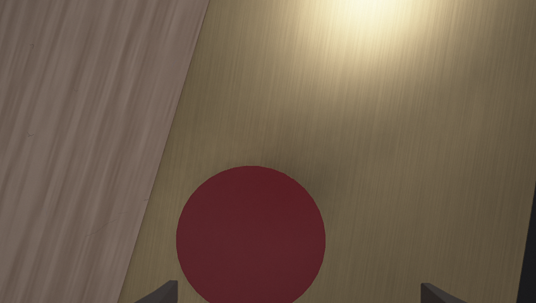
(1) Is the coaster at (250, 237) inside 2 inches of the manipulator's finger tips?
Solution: no
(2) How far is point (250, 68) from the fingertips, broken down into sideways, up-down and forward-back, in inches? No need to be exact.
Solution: Estimate: 1 inch left, 4 inches up and 4 inches forward.
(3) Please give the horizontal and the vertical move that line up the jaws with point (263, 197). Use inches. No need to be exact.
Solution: It needs 1 inch left and 1 inch up.
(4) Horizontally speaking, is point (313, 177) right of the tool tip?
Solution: yes
